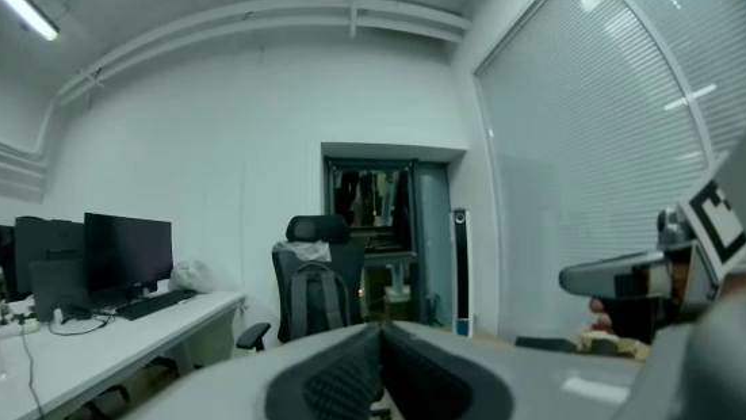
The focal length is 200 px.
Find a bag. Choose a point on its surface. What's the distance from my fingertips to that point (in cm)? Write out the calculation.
Where the fingertips would meet: at (384, 317), depth ≈ 11.0 cm
Bag: at (317, 294), depth ≈ 85.6 cm
Forward = object depth - fingertip depth = 85.6 - 11.0 = 74.6 cm
Right of the fingertips ≈ -24.2 cm
Down from the fingertips ≈ 25.8 cm
Distance = √(forward² + right² + down²) = √(74.6² + (-24.2)² + 25.8²) = 82.6 cm
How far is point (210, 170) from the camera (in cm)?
122.4
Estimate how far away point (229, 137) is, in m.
1.255
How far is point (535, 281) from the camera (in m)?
0.959
